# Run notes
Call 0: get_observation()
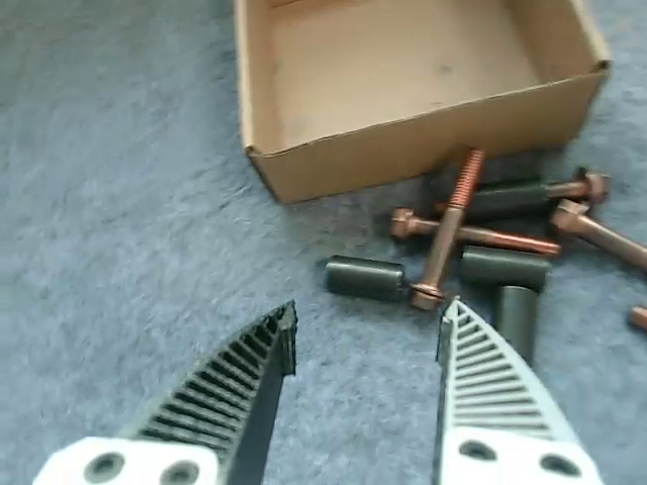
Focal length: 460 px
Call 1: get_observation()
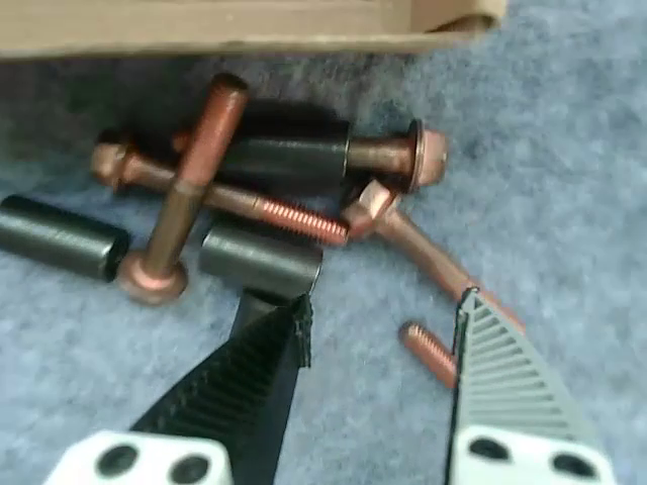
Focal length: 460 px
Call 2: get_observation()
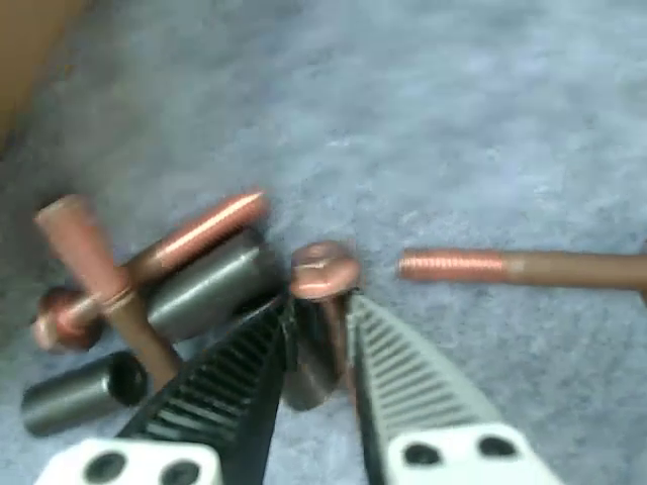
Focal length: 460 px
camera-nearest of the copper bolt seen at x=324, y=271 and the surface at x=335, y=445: the copper bolt seen at x=324, y=271
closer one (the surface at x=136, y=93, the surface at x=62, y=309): the surface at x=136, y=93
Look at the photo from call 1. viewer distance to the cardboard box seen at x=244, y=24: 118 mm
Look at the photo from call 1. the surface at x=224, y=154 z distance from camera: 123 mm
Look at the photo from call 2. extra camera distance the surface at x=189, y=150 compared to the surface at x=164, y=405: 23 mm
